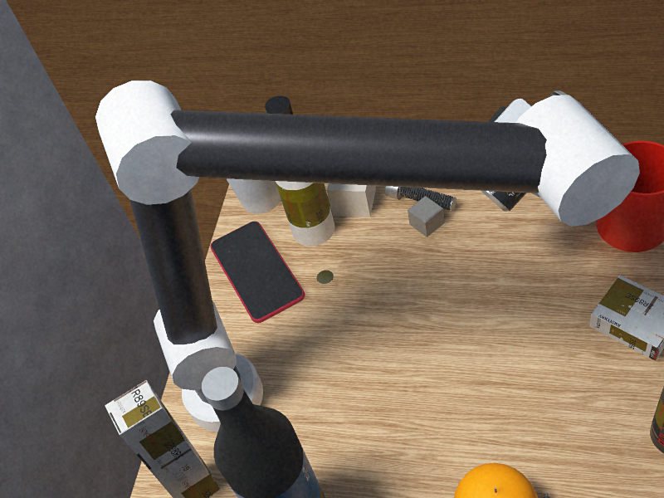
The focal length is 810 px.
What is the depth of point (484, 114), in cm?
251.2
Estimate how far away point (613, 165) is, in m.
0.593
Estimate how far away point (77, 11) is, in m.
3.252
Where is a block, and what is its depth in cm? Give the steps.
Pixel: (426, 216)
Edges: (412, 227), (438, 206)
Span in the image = sqrt((438 - 412)**2 + (227 - 206)**2) = 33 px
Actual span ~ 4.5 cm
Depth = focal length * actual span / span in the image = 810 * 4.5 / 33 = 110.5 cm
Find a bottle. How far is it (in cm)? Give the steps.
Pixel: (256, 444)
Edges: (214, 458), (290, 423)
Span in the image = sqrt((290 - 214)**2 + (458 - 423)**2) = 84 px
Actual span ~ 7.3 cm
Depth = focal length * actual span / span in the image = 810 * 7.3 / 84 = 70.4 cm
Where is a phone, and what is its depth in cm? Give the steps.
Pixel: (257, 271)
Edges: (232, 285), (281, 257)
Span in the image = sqrt((281 - 232)**2 + (285 - 257)**2) = 56 px
Actual span ~ 7.5 cm
Depth = focal length * actual span / span in the image = 810 * 7.5 / 56 = 108.5 cm
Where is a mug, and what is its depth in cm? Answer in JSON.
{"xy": [638, 209], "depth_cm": 95.0}
